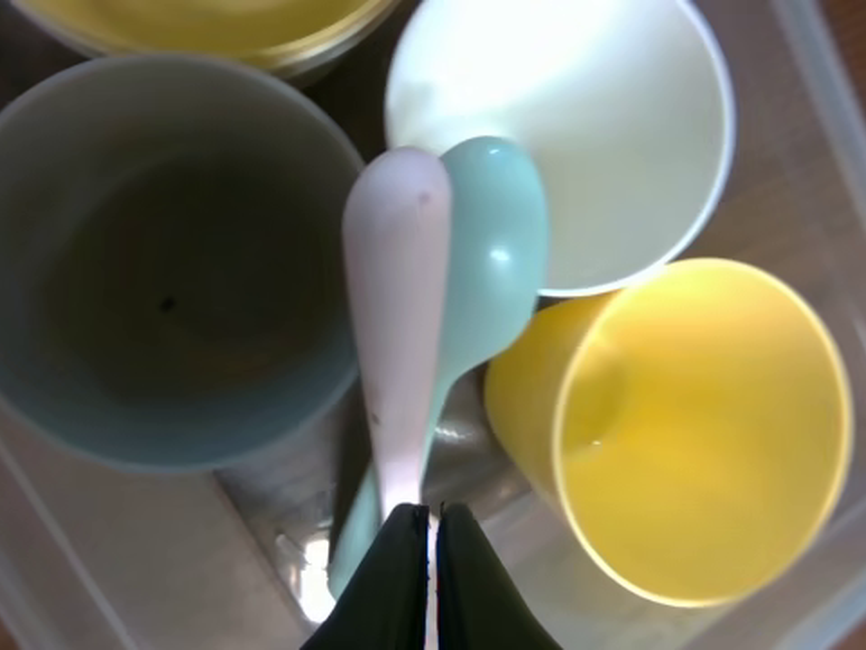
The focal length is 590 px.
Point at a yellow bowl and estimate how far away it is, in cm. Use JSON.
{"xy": [670, 403], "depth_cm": 18.1}
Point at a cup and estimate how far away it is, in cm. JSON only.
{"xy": [145, 250], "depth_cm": 17.6}
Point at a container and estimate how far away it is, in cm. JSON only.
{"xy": [119, 560], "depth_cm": 18.6}
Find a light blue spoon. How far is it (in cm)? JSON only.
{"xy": [497, 264], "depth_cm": 11.3}
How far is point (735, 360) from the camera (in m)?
0.15
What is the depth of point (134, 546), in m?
0.19
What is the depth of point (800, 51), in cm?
23.5
